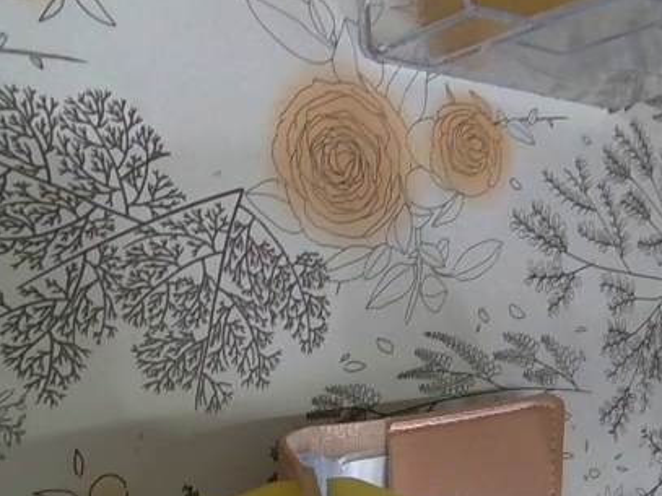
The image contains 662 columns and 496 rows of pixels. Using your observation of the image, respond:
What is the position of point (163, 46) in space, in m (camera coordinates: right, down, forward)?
(-0.035, -0.042, 0.133)

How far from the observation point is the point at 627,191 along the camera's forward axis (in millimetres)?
217

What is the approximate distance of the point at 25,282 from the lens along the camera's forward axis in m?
0.12

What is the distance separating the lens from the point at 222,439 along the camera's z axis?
132 millimetres

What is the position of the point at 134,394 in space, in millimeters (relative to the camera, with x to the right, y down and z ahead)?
(-39, 29, 123)

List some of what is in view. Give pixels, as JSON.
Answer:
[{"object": "clear stand", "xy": [544, 12]}]

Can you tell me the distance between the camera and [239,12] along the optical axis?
14.4 cm

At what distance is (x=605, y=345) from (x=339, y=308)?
0.10m

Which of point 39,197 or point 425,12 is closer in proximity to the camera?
point 39,197

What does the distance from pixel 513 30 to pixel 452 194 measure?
4.4cm

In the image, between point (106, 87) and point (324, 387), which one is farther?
point (324, 387)

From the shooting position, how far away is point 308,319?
5.75 inches

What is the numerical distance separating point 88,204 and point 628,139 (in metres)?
0.18

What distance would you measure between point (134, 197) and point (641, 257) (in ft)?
0.56

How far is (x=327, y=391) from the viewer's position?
14.7 centimetres

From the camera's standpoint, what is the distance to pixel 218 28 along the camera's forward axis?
0.461 ft

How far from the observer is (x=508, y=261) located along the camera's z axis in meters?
0.18

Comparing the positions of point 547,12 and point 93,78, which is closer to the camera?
point 93,78
